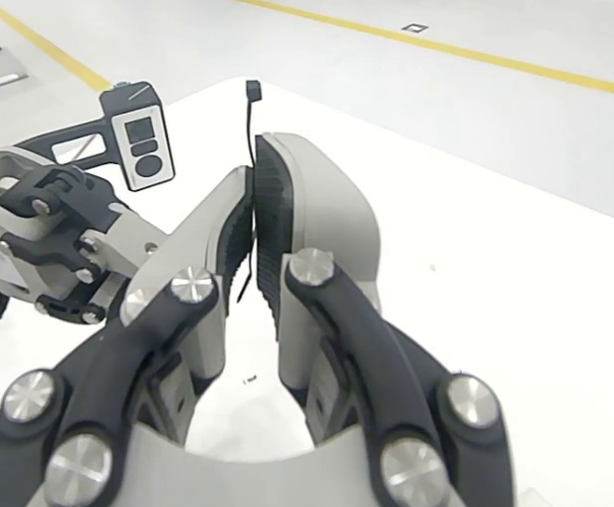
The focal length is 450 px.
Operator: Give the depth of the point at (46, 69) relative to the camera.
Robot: 2375 mm
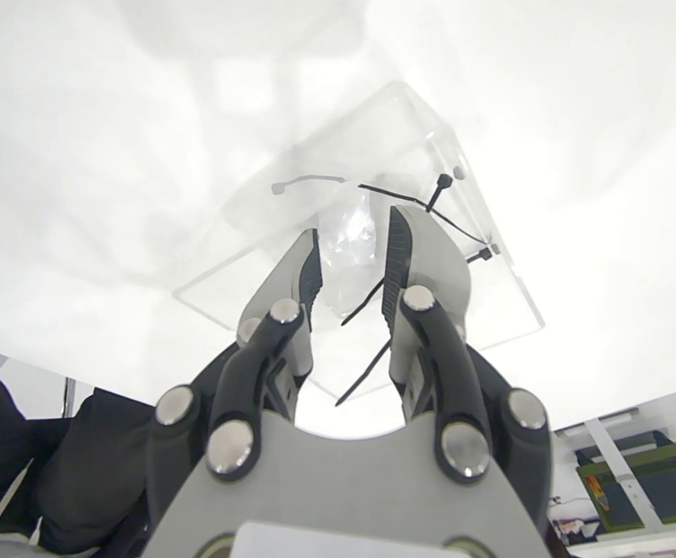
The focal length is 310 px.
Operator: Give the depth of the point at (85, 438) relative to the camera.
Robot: 671 mm
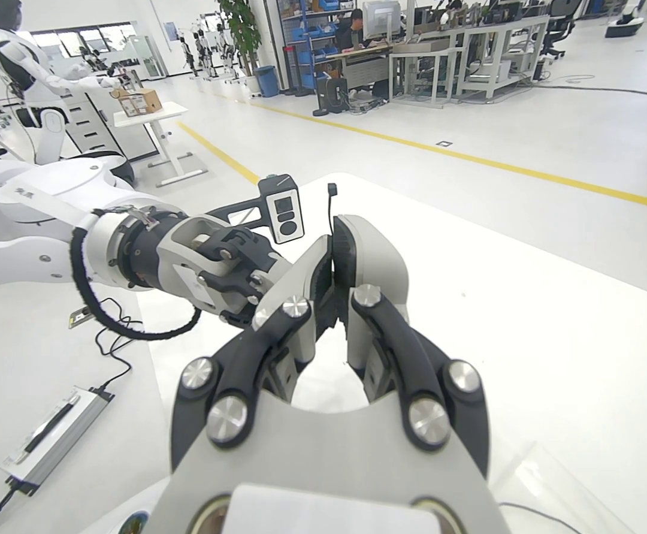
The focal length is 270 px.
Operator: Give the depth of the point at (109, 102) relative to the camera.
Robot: 2613 mm
